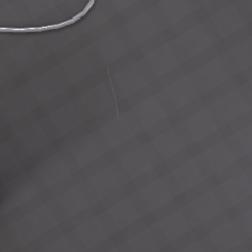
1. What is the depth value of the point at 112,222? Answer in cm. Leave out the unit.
32.9
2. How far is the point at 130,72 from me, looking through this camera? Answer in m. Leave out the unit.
0.313
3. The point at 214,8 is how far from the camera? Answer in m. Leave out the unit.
0.308
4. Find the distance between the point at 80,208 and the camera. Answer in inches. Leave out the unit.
12.9
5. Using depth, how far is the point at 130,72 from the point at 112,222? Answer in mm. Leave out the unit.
116
